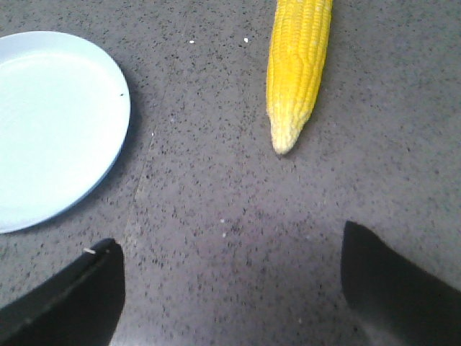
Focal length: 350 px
Input: State the up/down offset of the plate near (65, 95) from the gripper's pointing line in the gripper frame. Answer in cm.
Output: up: 1.6 centimetres
Input: Is the corn near (301, 21) at a distance of less than 53 centimetres from the tips of the gripper fingers?
[a] No
[b] Yes
Output: b
Input: What's the camera's distance to the plate near (65, 95)?
[a] 32.5 centimetres
[b] 60.3 centimetres
Output: a
Input: Relative to my fingertips, how far to the side is the plate near (65, 95)?
[a] right: 15.3 centimetres
[b] left: 15.3 centimetres
Output: b
